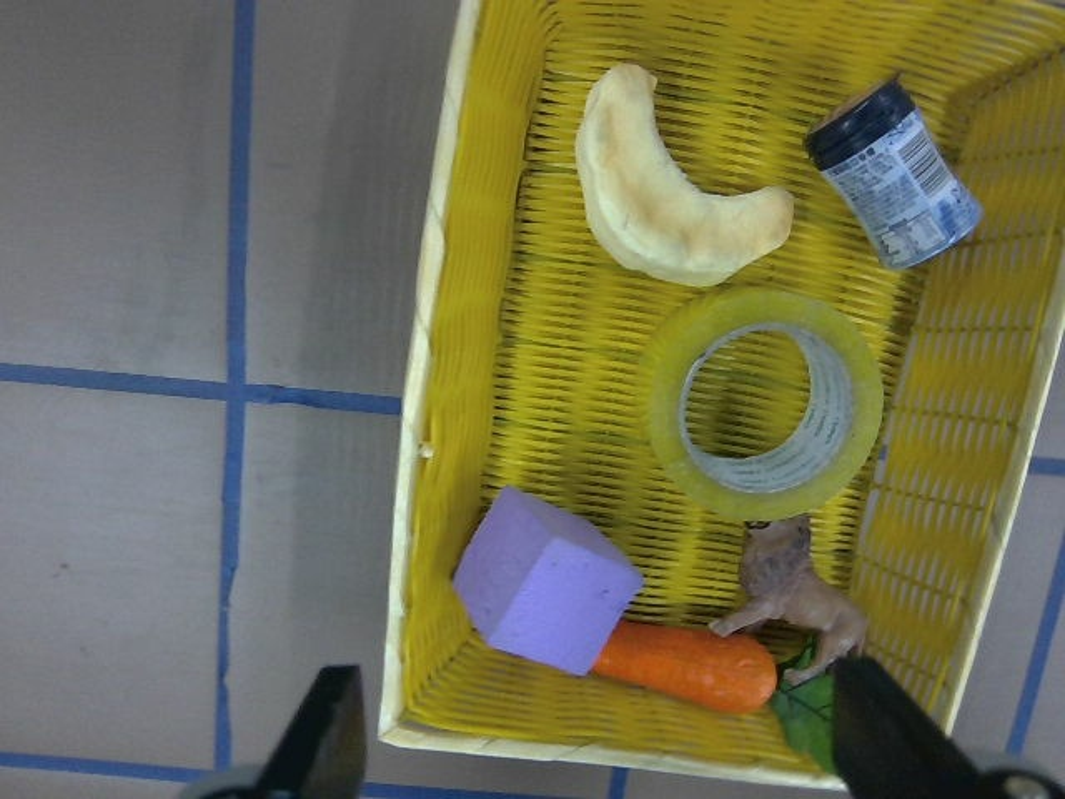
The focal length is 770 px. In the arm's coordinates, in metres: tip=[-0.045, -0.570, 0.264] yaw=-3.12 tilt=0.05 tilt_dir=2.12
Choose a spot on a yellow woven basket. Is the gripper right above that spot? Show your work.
Yellow woven basket: pixel (523, 398)
Where the gripper would land: (550, 441)
Error right in the picture ≈ -0.014 m
Error up in the picture ≈ 0.023 m
Picture right, in the arm's axes = (cos(yaw), sin(yaw)) = (cos(-3.12), sin(-3.12)) = (-1.000, -0.022)
Picture up, in the arm's axes = (-sin(yaw), cos(yaw)) = (0.022, -1.000)
Move = error right · picture right + error up · picture up = -0.014 · (-1.000, -0.022) + 0.023 · (0.022, -1.000) = (0.015, -0.023) m
Target = tip + move = (-0.045, -0.570) + (0.015, -0.023) = (-0.030, -0.593) m
Distance to move = √(0.015² + (-0.023)²) = 0.027 m
Lined up (within 0.02 m)? 0.027 ≥ 0.02, so no
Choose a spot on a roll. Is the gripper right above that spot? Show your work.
Roll: pixel (786, 481)
Where the gripper would land: (550, 441)
Error right in the picture ≈ 0.114 m
Error up in the picture ≈ -0.015 m
Picture right, in the arm's axes = (cos(yaw), sin(yaw)) = (cos(-3.12), sin(-3.12)) = (-1.000, -0.022)
Picture up, in the arm's axes = (-sin(yaw), cos(yaw)) = (0.022, -1.000)
Move = error right · picture right + error up · picture up = 0.114 · (-1.000, -0.022) + (-0.015) · (0.022, -1.000) = (-0.114, 0.012) m
Target = tip + move = (-0.045, -0.570) + (-0.114, 0.012) = (-0.159, -0.558) m
Distance to move = √((-0.114)² + 0.012²) = 0.115 m
Lined up (within 0.02 m)? 0.115 ≥ 0.02, so no
